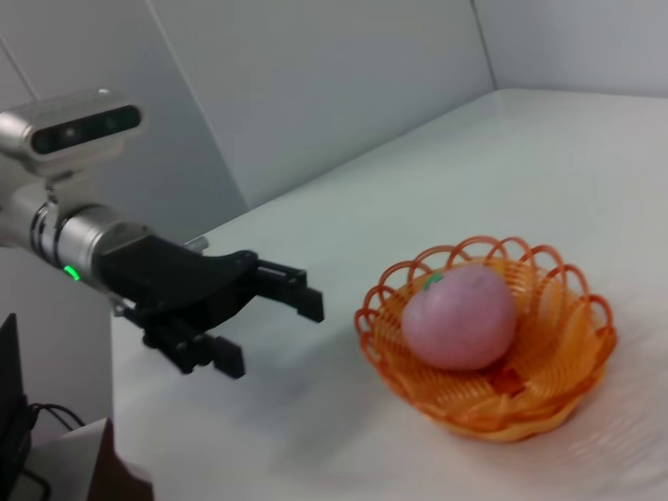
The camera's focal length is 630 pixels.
### Please report the distance between the lens and point <38, 373>.
[a] 117.4 centimetres
[b] 25.6 centimetres
[c] 54.9 centimetres
[d] 251.4 centimetres
a

### The basket near <564, 366> is how far from the camera?
[a] 23.2 centimetres
[b] 16.4 centimetres
[c] 32.9 centimetres
[d] 46.6 centimetres
c

### How far does point <401, 180> lie from the point of view of this shot?
[a] 125.4 centimetres
[b] 72.1 centimetres
b

